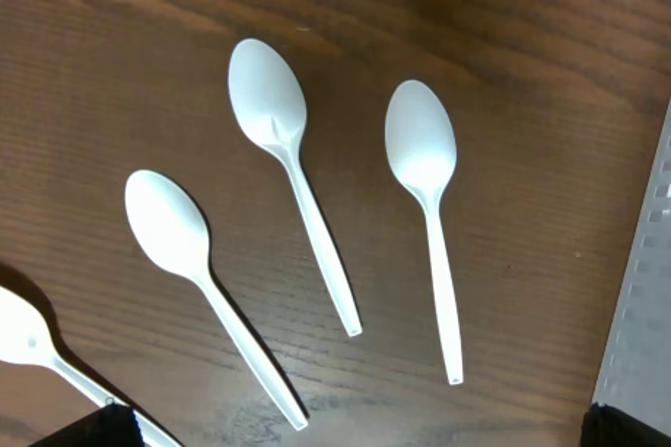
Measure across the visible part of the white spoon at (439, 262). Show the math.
Actual span ≈ 17.0 cm
Edge pixels: (409, 80), (460, 383)
Apparent span = √((460 − 409)² + (383 − 80)²) = 307 px
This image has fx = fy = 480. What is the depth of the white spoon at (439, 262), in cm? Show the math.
Depth = focal length × actual span / apparent span = 480 × 17.0 / 307 = 26.6 cm
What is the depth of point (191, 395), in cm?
27.1
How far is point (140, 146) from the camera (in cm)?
25.5
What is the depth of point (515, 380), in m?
0.27
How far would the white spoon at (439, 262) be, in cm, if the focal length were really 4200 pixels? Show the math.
Depth = focal length × actual span / apparent span = 4200 × 17.0 / 307 = 232.6 cm
